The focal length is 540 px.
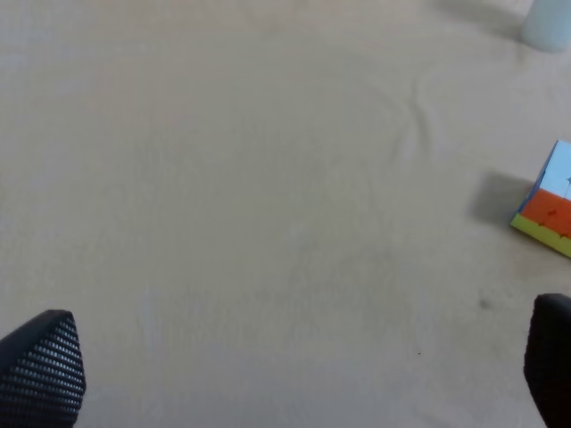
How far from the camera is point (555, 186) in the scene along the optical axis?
393 mm

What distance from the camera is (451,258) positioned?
0.418m

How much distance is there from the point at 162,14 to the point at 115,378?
1.266 feet

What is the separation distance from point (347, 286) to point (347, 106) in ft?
0.615

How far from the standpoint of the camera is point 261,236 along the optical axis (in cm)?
42.4

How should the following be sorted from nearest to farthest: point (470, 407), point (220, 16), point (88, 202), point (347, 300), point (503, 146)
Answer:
point (470, 407) < point (347, 300) < point (88, 202) < point (503, 146) < point (220, 16)

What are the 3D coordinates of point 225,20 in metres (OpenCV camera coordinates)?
(-0.066, -0.204, 0.574)

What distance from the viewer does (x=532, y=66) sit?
1.789ft

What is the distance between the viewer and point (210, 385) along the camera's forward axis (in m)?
0.359

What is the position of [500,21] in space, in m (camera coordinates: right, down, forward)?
(0.226, -0.206, 0.585)

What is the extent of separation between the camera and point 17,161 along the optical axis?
1.510ft

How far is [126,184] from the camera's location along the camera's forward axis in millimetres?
450

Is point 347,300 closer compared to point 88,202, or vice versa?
point 347,300

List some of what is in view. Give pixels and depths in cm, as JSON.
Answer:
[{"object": "cube", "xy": [549, 209], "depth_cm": 39.9}]

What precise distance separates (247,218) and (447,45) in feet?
0.962

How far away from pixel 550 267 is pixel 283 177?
0.218 m

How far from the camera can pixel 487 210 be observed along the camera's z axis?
1.457ft
